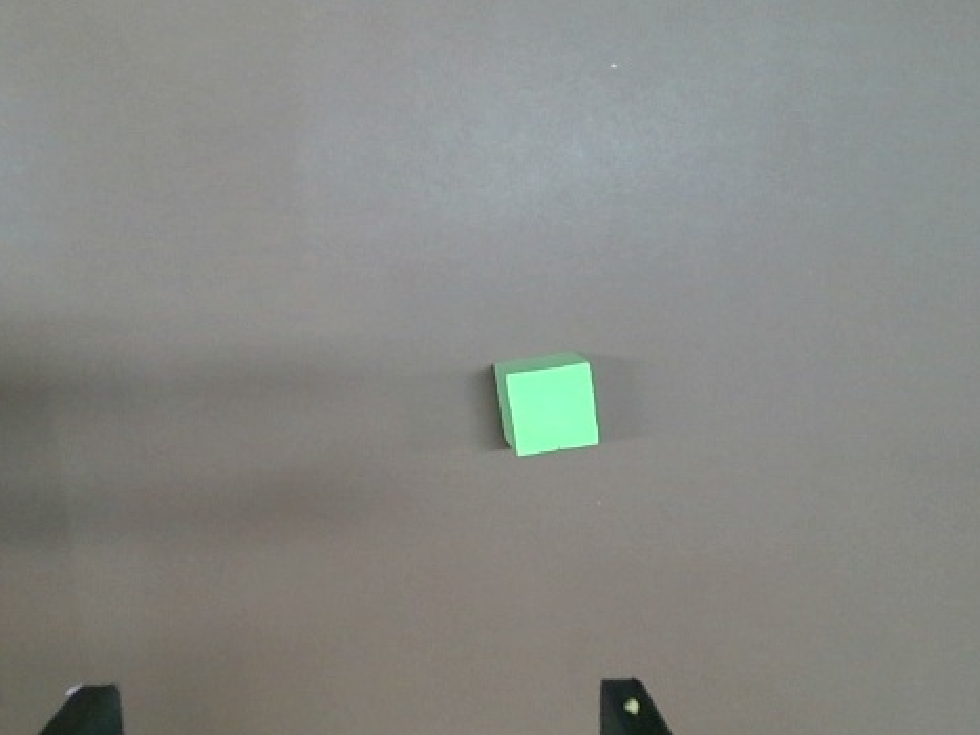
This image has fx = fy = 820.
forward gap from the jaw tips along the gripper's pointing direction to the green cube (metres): 0.403
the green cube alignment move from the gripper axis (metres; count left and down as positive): [-0.103, -0.015]
